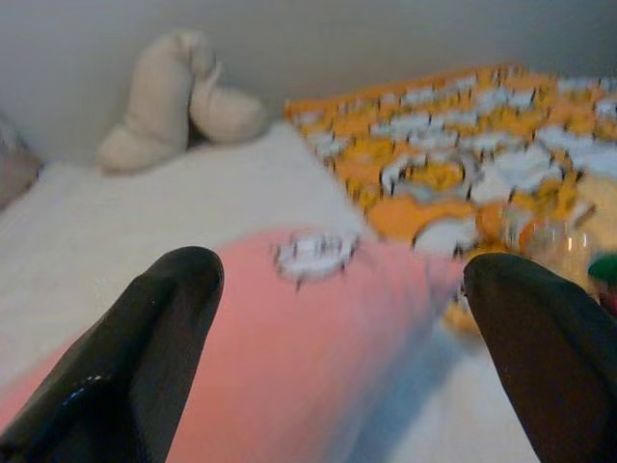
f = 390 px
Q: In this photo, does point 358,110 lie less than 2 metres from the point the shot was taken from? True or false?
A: true
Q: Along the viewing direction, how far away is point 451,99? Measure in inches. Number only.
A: 42.1
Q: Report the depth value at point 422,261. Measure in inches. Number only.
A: 12.7
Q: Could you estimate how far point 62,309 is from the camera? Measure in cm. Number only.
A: 56.1
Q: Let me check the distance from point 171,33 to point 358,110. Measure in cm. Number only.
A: 53.4
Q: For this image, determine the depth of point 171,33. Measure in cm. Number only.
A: 100.9
